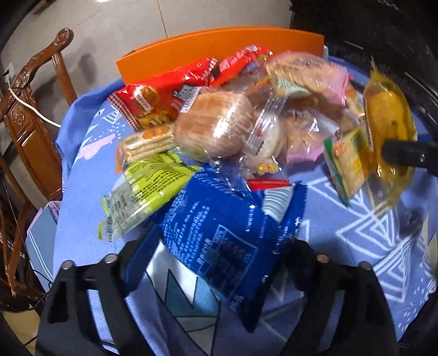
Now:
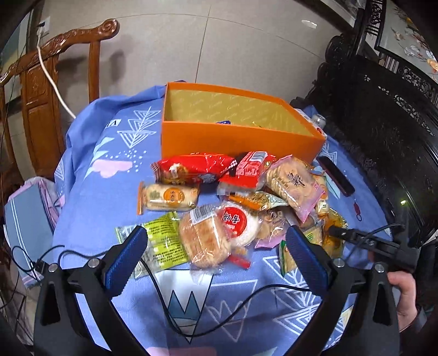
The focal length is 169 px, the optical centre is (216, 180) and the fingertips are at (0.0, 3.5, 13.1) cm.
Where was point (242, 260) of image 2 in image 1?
[273, 181]
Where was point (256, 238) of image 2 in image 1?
[286, 147]
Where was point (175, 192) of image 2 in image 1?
[157, 128]
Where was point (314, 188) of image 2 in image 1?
[334, 68]
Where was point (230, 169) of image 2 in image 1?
[212, 71]
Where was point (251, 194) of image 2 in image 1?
[252, 86]
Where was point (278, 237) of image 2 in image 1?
[317, 146]
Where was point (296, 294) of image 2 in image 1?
[374, 230]
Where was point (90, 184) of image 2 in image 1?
[76, 170]
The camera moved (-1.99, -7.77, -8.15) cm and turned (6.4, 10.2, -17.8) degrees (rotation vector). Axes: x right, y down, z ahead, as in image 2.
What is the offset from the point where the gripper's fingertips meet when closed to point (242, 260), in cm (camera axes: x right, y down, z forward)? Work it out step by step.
Same point in image 1: (273, 181)
Lens distortion: too large to triangulate
Depth ≈ 19.4 cm
Right of the camera ≈ 3.2 cm
Down from the camera ≈ 10.1 cm
From the fingertips = (right, down, depth) - fingertips = (3.2, 10.1, 19.4) - (0.0, 3.5, 13.1) = (3.2, 6.6, 6.3) cm
If I closed now, would that point be between the fingertips? no
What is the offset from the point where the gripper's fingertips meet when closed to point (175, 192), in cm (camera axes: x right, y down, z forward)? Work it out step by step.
Same point in image 1: (157, 128)
Lens distortion: small
With the camera's turn undone = (157, 128) rotated by (-6.4, -10.2, 17.8) degrees = (141, 124)
Shift in y = 124 - 192 = -68 px
Pixels from centre = 124 - 180 = -56 px
Depth = (focal length * move down - pixels from centre * move ahead) / shift = (169 * (-7.77) - (-56) * (-8.15)) / (-68) = (-1313.13 - 456.4) / (-68) = -1769.53 / (-68) = 26.0 cm
Right of the camera = (x - centre x) * depth / focal length = (175 - 216) * 26.0 / 169 = -6.3 cm
Down from the camera = (y - centre y) * depth / focal length = (192 - 180) * 26.0 / 169 = 1.8 cm
From the fingertips = (right, down, depth) - fingertips = (-6.3, 1.8, 26.0) - (0.0, 3.5, 13.1) = (-6.3, -1.7, 12.9) cm
If I closed now, would that point be between the fingertips? no
